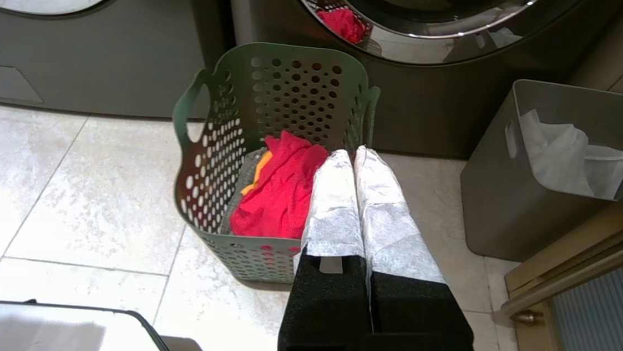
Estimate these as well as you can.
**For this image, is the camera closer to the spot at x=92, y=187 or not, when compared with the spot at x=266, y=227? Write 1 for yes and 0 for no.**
0

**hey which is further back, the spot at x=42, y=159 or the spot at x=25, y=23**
spot at x=42, y=159

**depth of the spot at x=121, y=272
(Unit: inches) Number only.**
29.0

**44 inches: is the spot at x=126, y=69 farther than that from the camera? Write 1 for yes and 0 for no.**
0

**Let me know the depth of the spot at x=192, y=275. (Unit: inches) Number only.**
29.1

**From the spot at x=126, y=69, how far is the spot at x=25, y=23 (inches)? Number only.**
7.4

